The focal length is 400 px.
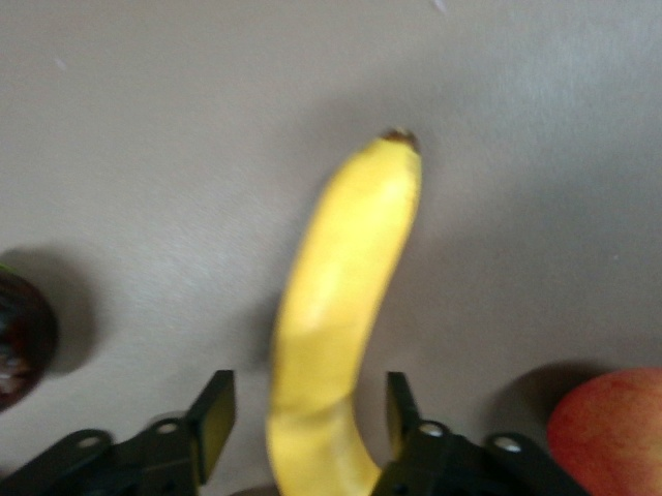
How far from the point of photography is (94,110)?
174 millimetres

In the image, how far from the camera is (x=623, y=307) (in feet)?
0.583

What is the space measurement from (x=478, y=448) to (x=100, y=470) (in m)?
0.102

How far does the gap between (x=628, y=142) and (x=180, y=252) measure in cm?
20.1

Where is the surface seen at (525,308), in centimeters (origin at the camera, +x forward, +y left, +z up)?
(18.0, -8.6, -2.5)

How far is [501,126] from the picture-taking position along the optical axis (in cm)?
17.0

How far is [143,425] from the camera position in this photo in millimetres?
193

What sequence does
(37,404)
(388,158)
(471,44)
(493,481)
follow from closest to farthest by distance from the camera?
(493,481)
(388,158)
(471,44)
(37,404)

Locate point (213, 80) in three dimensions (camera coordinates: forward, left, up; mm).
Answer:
(171, 52, 74)

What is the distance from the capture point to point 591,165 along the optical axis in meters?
0.171

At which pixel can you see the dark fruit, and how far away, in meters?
(16,336), 0.151 meters

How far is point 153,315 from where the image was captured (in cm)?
18.5

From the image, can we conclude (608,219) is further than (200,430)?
Yes

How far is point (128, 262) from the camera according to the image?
0.182m

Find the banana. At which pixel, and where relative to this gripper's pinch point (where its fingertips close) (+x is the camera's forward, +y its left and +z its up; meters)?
(347, 299), offset (-0.020, -0.015, 0.045)

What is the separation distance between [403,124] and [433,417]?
135 mm

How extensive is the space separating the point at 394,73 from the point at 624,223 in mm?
120

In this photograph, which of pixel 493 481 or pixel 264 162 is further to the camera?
pixel 264 162

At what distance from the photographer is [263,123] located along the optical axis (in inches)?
6.80
